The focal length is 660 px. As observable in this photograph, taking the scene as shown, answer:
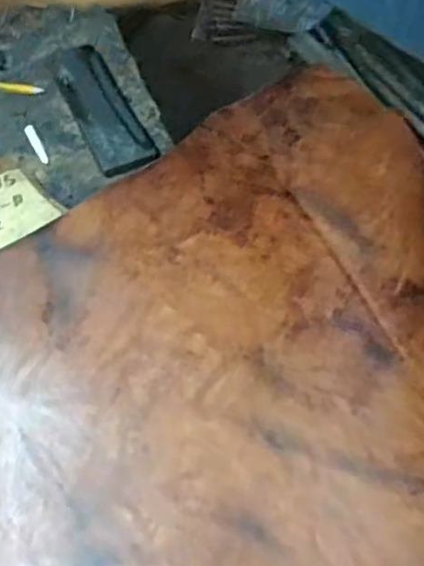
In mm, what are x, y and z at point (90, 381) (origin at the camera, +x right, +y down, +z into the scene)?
(-89, 69, 488)

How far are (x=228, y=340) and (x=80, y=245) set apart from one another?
0.13 meters

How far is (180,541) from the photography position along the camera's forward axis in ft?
1.52

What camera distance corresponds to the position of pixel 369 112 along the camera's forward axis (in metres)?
0.56

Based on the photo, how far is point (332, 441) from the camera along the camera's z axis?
490mm

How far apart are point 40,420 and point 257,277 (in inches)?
7.47

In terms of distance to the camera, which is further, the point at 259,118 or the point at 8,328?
the point at 259,118

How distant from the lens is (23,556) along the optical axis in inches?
17.63

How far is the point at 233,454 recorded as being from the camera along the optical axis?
485mm

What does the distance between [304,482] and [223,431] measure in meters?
0.06

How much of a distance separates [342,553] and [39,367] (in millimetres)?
228

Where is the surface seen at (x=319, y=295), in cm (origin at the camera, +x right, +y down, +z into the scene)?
(7.8, 0.6, 51.8)

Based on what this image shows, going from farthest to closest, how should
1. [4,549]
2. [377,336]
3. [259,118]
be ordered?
1. [259,118]
2. [377,336]
3. [4,549]

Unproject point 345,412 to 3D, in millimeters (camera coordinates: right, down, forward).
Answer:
(88, 84, 496)

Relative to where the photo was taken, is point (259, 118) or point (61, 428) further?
point (259, 118)

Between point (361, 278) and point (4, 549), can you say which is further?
point (361, 278)

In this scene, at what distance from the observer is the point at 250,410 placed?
495 mm

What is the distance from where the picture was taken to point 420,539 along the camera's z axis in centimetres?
47.0

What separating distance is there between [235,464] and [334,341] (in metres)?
0.11

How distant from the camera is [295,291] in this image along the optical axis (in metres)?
0.52

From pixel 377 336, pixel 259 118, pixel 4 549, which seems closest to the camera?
pixel 4 549

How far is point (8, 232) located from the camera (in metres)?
0.54

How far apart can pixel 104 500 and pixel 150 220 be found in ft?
0.67
